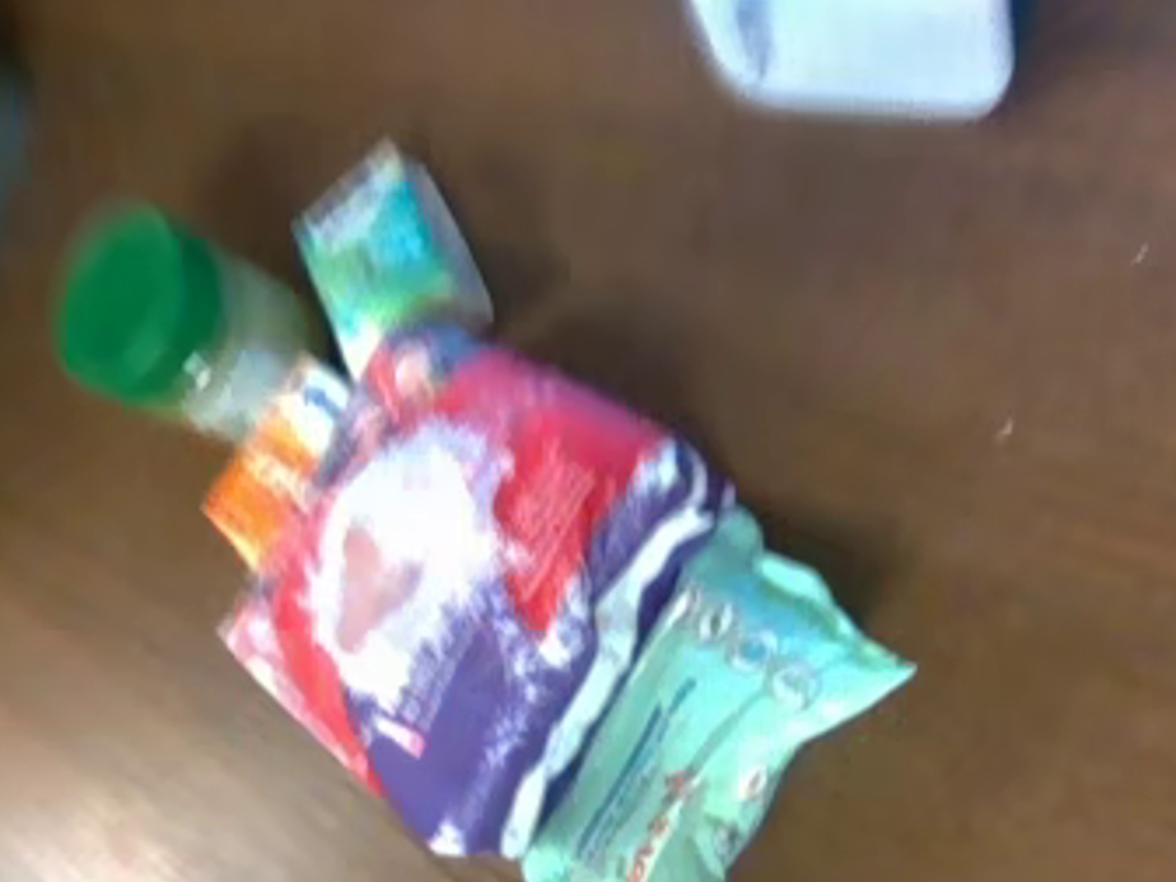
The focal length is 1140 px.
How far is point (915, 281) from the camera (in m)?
0.33
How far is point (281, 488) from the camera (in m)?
0.42
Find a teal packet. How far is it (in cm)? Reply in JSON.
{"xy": [757, 673], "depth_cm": 29.1}
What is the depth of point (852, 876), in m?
0.31
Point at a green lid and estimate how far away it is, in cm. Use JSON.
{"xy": [145, 292], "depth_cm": 39.9}
